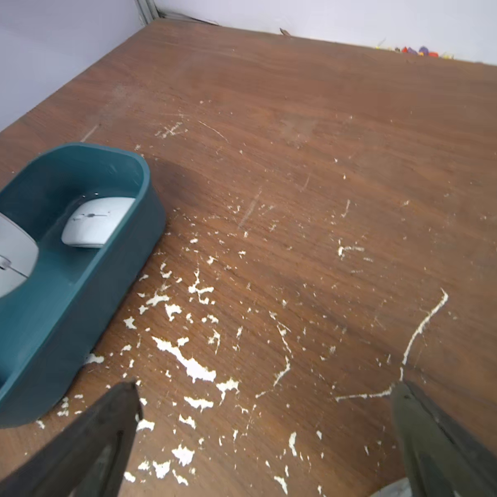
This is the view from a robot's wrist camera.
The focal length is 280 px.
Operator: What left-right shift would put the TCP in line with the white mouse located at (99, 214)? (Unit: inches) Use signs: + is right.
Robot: -6.6
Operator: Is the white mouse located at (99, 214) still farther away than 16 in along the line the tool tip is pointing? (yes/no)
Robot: No.
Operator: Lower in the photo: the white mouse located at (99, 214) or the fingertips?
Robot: The fingertips.
